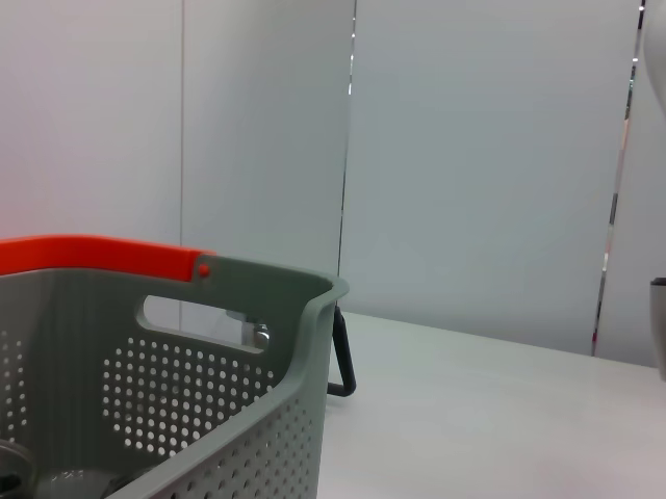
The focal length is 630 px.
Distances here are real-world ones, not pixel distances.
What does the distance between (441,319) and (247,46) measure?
494 millimetres

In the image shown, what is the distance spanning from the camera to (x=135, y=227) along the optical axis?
59.0cm

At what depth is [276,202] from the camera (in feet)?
2.697

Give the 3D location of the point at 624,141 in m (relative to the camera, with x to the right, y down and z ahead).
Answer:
(0.402, -0.151, 0.860)

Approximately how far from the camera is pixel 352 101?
968 millimetres

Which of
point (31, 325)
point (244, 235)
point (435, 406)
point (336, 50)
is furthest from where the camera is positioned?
point (336, 50)

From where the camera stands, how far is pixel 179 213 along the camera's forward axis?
25.47 inches

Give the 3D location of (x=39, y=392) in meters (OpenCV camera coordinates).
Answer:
(-0.209, 0.102, 0.468)

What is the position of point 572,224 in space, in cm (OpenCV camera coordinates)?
(34.6, -4.2, 89.3)

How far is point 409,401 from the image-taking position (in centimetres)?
67.2

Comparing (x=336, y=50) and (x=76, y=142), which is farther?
(x=336, y=50)

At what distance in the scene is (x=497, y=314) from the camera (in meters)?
0.941

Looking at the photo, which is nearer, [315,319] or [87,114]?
[315,319]

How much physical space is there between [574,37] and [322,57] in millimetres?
341

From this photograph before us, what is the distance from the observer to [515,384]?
73.9cm

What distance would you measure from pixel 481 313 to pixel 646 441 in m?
0.355

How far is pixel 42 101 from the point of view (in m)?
0.483

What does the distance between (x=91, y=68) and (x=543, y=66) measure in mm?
614

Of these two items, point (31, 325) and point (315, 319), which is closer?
point (315, 319)

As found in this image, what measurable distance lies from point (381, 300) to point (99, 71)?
0.585 m

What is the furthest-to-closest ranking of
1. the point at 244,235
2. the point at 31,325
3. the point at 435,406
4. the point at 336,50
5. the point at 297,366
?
the point at 336,50 > the point at 244,235 > the point at 435,406 > the point at 31,325 > the point at 297,366

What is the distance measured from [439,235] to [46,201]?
59.8 centimetres

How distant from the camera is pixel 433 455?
0.563 meters
